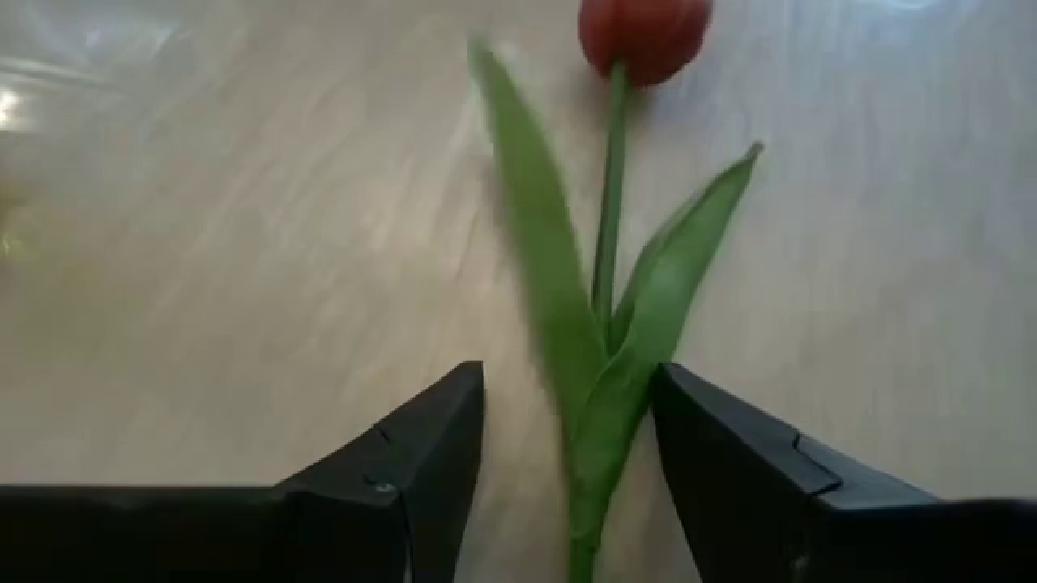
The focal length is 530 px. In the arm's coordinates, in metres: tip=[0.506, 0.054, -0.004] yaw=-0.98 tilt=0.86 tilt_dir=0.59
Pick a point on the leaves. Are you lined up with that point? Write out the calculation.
Leaves: pixel (600, 457)
Where the gripper would land if lowered straight down: (571, 388)
Offset right in the picture ~ 0.005 m
Offset up in the picture ~ -0.014 m
Picture right, in the arm's axes = (cos(yaw), sin(yaw)) = (cos(-0.98), sin(-0.98)) = (0.557, -0.830)
Picture up, in the arm's axes = (-sin(yaw), cos(yaw)) = (0.830, 0.557)
Move = offset right * picture right + offset up * picture up = 0.005 * (0.557, -0.830) + (-0.014) * (0.830, 0.557) = (-0.009, -0.012) m
Target = tip + move = (0.506, 0.054) + (-0.009, -0.012) = (0.497, 0.042) m
Length of the move = sqrt((-0.009)**2 + (-0.012)**2) = 0.015 m
Lined up (within 0.02 m)? 0.015 < 0.02, so yes
